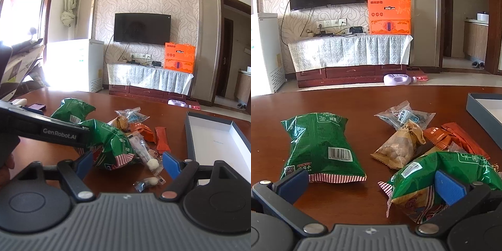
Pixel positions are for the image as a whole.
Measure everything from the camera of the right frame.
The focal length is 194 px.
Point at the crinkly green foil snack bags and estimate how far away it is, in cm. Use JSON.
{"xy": [320, 144], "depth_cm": 25.6}
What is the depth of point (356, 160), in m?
0.27
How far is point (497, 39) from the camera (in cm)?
214.0
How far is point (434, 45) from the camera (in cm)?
217.8
